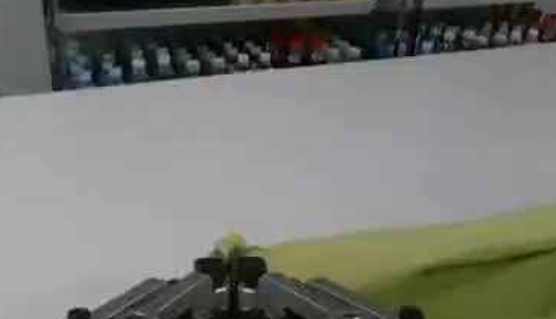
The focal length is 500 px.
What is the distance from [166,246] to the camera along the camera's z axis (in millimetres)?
301

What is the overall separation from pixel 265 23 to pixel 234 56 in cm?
22.6

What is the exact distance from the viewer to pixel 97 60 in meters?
1.343

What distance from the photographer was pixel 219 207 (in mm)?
345

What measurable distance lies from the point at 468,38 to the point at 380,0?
414 mm

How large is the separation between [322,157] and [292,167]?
1.33 inches

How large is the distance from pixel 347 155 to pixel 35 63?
5.175ft

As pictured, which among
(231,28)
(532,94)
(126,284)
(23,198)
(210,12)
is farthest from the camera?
(231,28)

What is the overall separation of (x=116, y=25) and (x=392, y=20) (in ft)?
2.551

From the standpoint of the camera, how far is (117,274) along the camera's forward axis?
276 millimetres

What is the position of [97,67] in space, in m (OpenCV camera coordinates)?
(-0.492, -0.251, 1.305)

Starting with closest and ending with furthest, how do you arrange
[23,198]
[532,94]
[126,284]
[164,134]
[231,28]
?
[126,284] < [23,198] < [164,134] < [532,94] < [231,28]

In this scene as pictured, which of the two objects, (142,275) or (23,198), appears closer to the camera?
(142,275)

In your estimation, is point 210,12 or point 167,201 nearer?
point 167,201

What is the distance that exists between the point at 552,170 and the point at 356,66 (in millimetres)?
286

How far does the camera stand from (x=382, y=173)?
40.7 cm

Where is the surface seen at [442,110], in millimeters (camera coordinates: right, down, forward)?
(165, -51, 541)

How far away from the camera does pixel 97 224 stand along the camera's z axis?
31.4 cm

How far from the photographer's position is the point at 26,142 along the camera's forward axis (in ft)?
1.336

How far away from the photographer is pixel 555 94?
0.603 meters

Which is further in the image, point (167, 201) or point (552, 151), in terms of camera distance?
point (552, 151)

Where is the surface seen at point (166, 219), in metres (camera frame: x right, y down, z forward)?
(-0.074, 0.040, 0.327)

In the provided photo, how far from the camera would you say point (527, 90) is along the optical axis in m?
0.613
